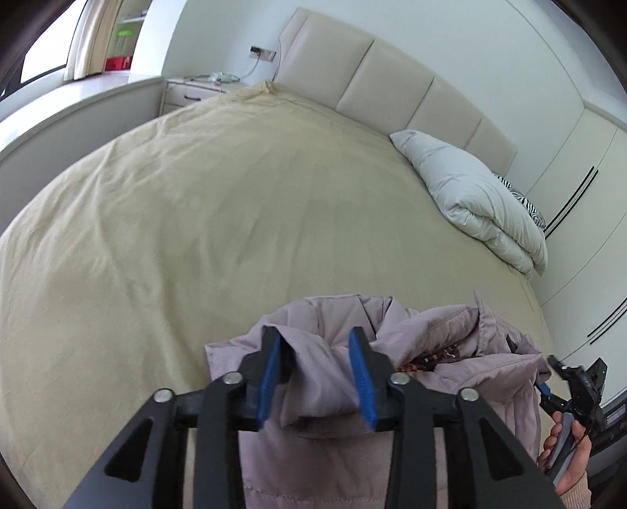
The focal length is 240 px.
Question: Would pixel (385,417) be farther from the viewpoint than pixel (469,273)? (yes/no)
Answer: No.

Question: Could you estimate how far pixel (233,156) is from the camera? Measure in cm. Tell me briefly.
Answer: That's 41.3 cm.

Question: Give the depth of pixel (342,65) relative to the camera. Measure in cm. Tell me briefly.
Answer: About 100.9 cm from the camera.

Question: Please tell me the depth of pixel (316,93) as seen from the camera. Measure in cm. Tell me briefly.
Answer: Approximately 113.7 cm.

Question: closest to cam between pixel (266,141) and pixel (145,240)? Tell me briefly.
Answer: That's pixel (145,240).

